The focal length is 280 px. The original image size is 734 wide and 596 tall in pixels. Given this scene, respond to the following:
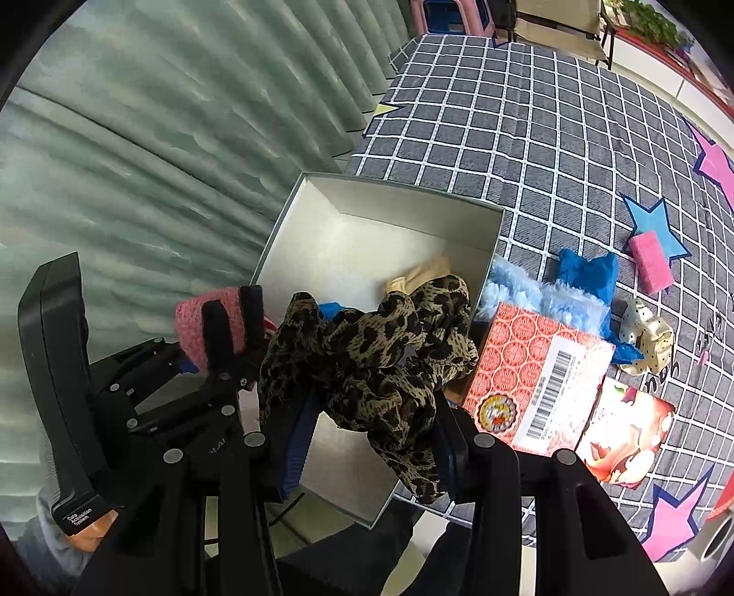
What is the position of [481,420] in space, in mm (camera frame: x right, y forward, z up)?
(58, 131, -56)

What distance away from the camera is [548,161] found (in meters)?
0.26

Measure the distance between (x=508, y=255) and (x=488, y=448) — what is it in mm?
252

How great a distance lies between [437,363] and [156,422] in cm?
13.1

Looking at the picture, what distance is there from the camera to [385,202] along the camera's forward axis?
0.27 m

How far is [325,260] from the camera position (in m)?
0.34

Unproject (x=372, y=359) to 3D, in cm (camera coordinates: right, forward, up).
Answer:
(0.1, 8.5, -1.4)

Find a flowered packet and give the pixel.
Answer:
(624, 435)

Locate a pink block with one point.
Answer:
(648, 261)

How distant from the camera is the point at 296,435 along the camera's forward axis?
8.0cm

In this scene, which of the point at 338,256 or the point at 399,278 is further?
the point at 338,256

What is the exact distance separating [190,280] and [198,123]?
17.12 inches

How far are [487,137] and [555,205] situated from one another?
0.408 feet

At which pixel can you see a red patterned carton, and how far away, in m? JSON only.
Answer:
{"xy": [532, 372], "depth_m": 0.125}

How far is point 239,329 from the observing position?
0.15m

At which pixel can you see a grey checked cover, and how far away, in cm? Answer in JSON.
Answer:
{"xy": [527, 137], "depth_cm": 27.3}

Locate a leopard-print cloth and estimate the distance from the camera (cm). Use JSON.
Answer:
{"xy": [376, 353], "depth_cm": 8.5}

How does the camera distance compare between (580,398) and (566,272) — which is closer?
(580,398)

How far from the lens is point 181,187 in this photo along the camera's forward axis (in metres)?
0.52

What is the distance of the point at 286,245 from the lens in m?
0.28

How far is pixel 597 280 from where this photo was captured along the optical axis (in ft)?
0.63

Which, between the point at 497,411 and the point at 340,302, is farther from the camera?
the point at 340,302
